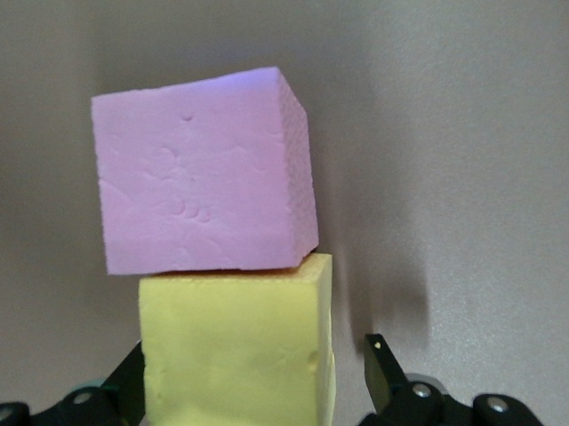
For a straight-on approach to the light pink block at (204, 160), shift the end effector 1.5 centimeters to the left and 8.3 centimeters up.
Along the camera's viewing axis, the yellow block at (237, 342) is 10.3 centimeters out.
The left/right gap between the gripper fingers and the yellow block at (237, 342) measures 0.4 centimeters to the left.
